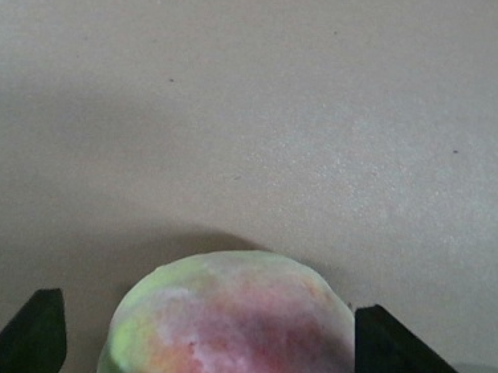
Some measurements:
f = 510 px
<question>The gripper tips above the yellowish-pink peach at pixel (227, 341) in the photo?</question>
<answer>Yes.</answer>
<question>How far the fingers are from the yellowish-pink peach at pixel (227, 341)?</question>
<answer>Around 2.5 cm to the yellowish-pink peach at pixel (227, 341).</answer>
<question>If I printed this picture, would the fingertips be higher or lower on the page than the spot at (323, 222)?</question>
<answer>In the picture, the fingertips appear lower than the spot at (323, 222).</answer>
